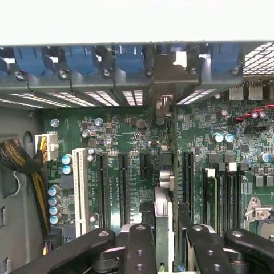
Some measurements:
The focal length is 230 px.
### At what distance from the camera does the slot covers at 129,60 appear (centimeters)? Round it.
10 centimeters

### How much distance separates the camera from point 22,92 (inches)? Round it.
5 inches

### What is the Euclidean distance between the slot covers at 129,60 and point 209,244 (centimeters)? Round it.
8 centimeters

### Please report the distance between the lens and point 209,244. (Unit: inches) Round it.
4 inches

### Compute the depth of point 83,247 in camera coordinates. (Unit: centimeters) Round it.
9 centimeters

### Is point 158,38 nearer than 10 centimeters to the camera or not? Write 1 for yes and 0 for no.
1

